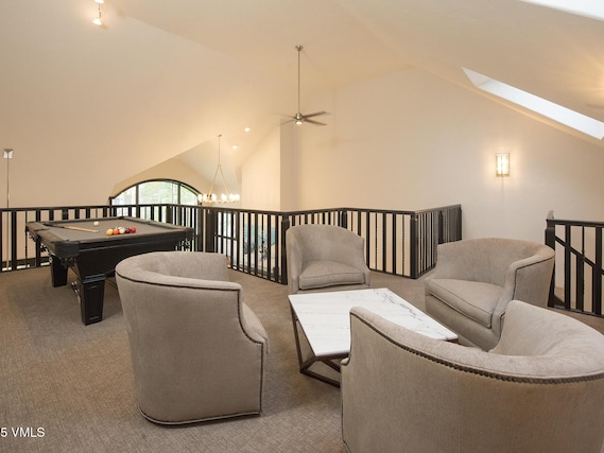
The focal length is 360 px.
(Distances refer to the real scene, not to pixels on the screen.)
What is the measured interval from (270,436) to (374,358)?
890mm

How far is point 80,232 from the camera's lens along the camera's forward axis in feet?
12.6

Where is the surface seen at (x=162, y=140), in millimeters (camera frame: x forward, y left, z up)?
(6878, 2669, 1655)

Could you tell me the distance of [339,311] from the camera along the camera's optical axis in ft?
7.57

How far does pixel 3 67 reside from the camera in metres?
4.35

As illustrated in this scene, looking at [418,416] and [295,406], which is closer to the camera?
[418,416]

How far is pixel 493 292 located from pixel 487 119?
3992 mm

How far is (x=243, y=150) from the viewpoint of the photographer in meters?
9.01

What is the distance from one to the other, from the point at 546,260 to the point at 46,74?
593 centimetres

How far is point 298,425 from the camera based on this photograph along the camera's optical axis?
180 cm

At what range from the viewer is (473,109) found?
5.75m

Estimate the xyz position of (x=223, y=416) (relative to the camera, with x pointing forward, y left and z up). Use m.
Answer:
(1.83, 0.40, -0.98)

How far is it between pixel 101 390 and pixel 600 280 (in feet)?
14.1

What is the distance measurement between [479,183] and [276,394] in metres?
5.05

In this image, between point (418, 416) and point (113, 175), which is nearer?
point (418, 416)

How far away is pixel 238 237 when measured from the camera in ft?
18.1

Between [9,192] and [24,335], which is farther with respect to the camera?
[9,192]

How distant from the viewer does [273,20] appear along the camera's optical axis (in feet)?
15.2

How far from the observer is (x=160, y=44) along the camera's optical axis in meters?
4.99

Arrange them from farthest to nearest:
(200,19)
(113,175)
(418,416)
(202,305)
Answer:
(113,175) > (200,19) > (202,305) > (418,416)

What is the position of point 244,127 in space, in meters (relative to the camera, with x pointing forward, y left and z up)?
(8.19, 1.31, 2.27)

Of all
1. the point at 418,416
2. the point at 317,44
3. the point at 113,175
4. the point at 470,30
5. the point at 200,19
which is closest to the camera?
the point at 418,416

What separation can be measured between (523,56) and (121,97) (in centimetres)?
532
